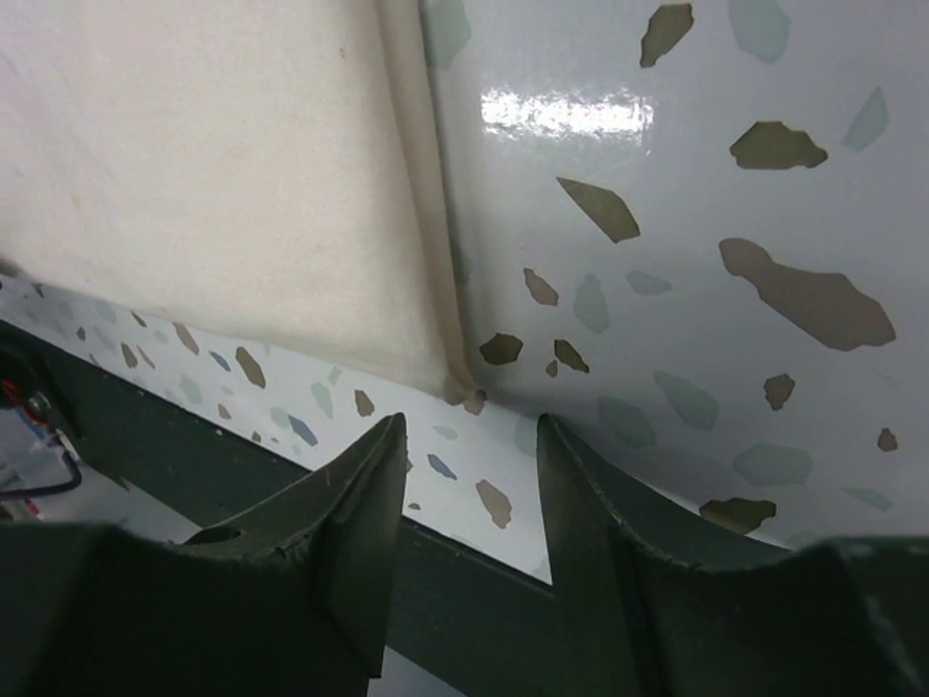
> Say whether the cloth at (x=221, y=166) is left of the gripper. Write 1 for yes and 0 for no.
1
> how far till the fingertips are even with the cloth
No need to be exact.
39 mm
